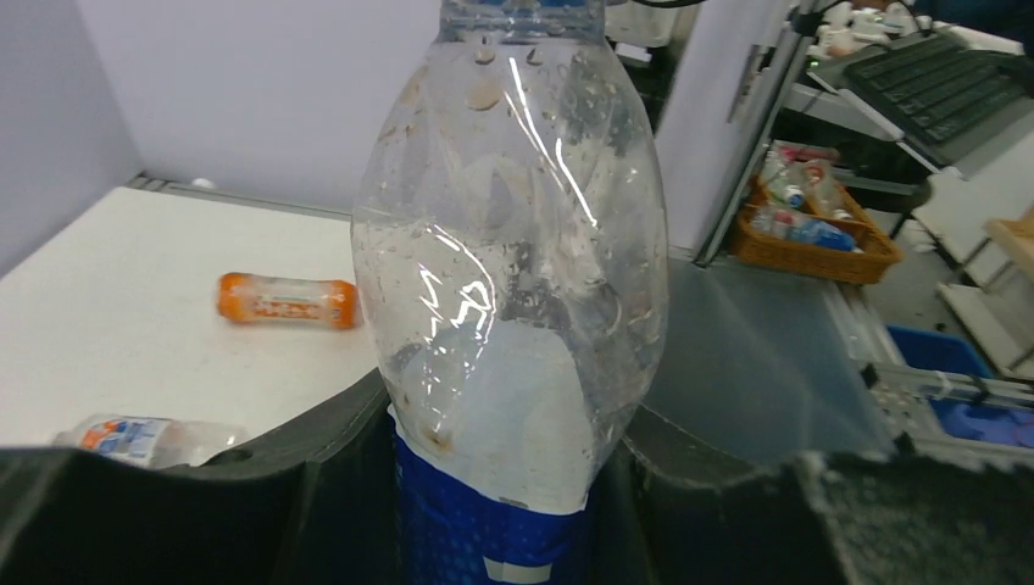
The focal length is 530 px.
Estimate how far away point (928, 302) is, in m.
2.214
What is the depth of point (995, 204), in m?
2.170
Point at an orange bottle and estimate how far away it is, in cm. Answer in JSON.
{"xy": [256, 297], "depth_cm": 68.5}
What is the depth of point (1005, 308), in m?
2.074
